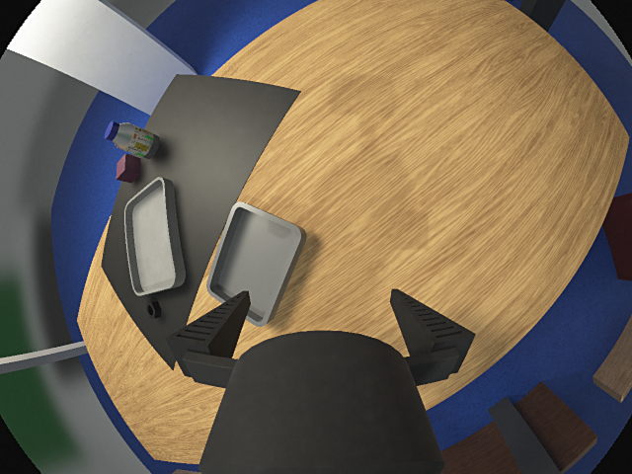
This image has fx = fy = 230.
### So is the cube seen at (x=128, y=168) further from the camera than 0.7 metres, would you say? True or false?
False.

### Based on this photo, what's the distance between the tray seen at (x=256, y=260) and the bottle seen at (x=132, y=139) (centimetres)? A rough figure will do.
That's roughly 28 centimetres.

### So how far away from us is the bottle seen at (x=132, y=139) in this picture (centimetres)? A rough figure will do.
About 25 centimetres.

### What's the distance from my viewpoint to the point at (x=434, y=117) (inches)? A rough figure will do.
I'd say 8 inches.

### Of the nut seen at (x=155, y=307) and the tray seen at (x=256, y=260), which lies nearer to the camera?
That's the tray.

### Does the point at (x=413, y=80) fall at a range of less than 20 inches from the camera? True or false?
True.

